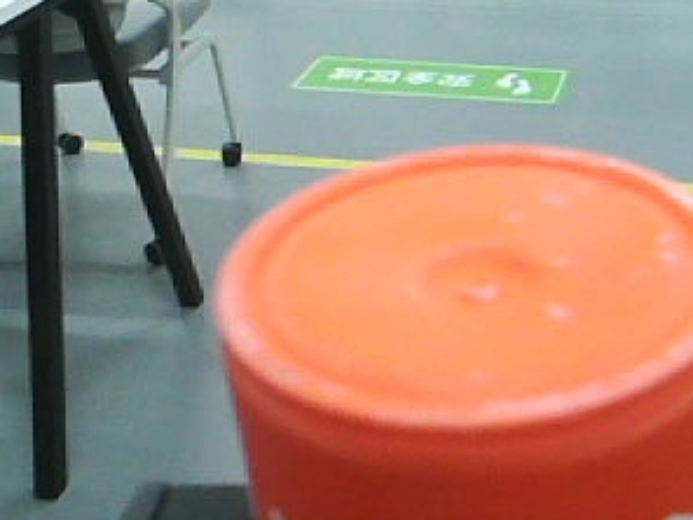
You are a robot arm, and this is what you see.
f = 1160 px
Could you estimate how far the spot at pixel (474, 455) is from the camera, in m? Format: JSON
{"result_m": 0.077}
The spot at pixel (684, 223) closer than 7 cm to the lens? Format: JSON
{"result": false}
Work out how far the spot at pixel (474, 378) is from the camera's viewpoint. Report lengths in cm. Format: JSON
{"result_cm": 8.0}
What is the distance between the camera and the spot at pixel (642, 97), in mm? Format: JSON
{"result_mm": 3021}
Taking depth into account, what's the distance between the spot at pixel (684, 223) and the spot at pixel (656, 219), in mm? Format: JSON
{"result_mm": 2}
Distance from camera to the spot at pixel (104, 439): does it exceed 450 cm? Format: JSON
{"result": false}
